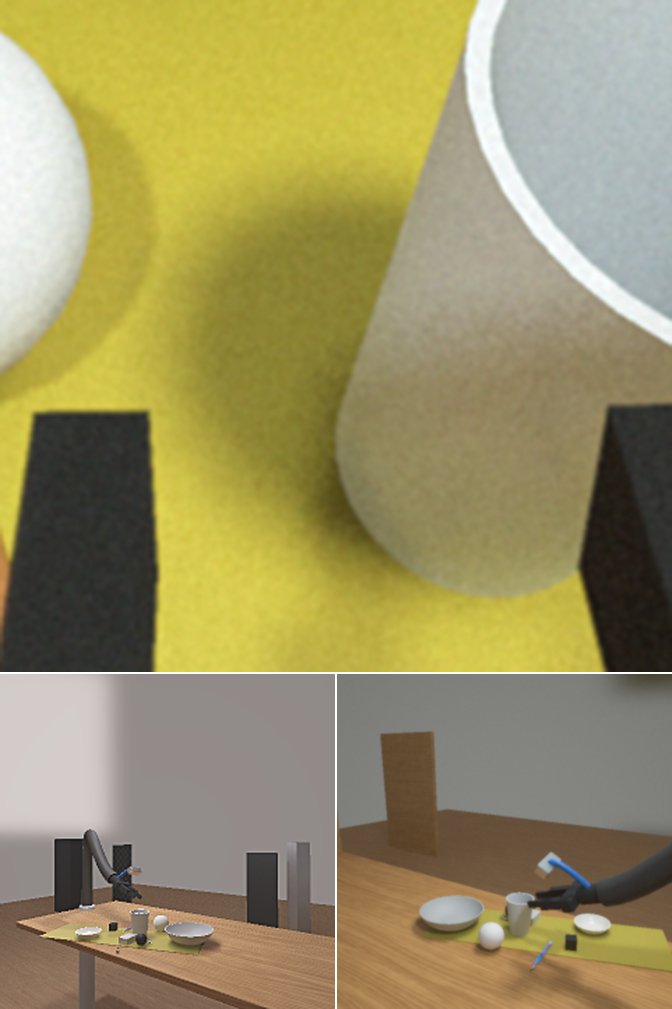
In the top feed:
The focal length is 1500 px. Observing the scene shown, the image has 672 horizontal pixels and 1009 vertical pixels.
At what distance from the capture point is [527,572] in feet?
0.83

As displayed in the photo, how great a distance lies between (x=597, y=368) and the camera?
0.19 metres

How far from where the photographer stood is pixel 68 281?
23.4cm

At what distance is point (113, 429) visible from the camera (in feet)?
0.34

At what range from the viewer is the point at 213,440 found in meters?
0.27

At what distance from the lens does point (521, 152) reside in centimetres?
24.9

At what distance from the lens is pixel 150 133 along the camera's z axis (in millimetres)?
301

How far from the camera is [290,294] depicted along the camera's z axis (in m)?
0.29

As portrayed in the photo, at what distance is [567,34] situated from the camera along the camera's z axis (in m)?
0.23
